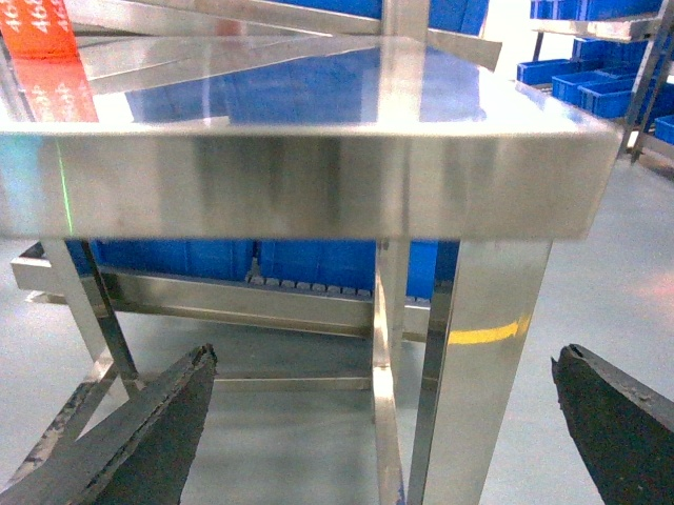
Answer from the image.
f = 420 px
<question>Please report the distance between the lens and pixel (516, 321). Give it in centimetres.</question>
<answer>19.3 centimetres</answer>
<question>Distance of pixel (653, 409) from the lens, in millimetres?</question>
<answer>74 millimetres</answer>
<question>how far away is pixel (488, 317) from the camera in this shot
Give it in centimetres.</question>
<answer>19.0 centimetres</answer>
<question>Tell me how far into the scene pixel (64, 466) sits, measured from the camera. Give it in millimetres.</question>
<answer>65 millimetres</answer>
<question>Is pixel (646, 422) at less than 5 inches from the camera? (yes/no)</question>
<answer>yes</answer>
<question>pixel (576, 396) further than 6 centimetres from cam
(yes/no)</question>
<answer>yes</answer>
